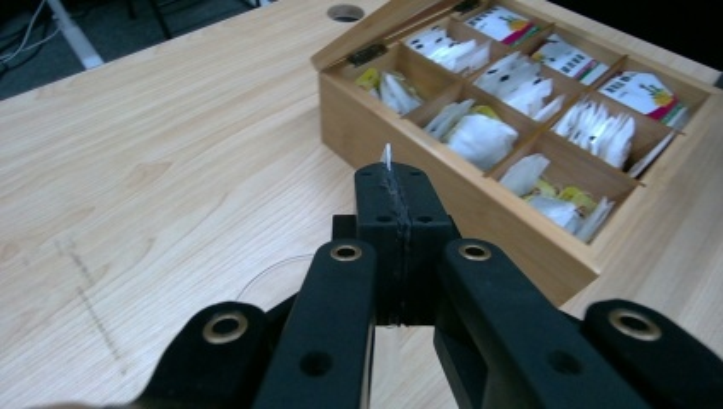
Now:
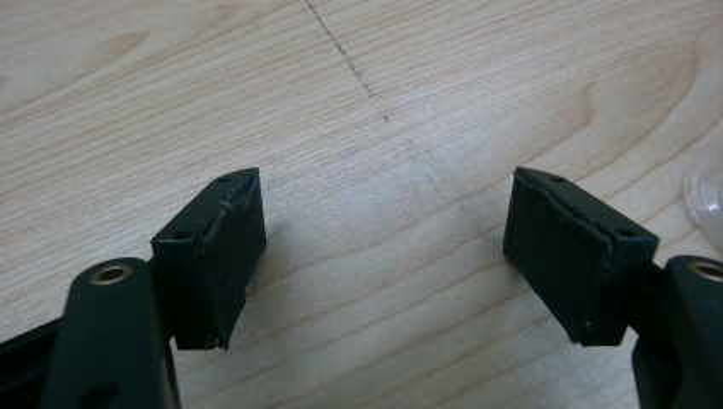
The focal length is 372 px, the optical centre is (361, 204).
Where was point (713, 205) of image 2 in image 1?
hidden
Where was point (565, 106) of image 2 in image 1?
hidden
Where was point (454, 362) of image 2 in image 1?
out of view
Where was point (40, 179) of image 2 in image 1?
out of view
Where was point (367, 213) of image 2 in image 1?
out of view
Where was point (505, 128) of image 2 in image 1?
hidden
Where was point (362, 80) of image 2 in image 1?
[113, 347]
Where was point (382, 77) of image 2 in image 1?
[125, 341]
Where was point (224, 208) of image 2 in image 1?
on the gripper
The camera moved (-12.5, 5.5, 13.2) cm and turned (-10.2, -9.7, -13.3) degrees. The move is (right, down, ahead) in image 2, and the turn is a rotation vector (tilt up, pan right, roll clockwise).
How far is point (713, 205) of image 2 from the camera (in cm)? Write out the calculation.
Same point in image 1: hidden, so can't triangulate
Depth by eye ≈ 11.2 cm
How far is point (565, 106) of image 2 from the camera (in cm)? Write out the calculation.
Same point in image 1: hidden, so can't triangulate
Depth by eye ≈ 12.7 cm
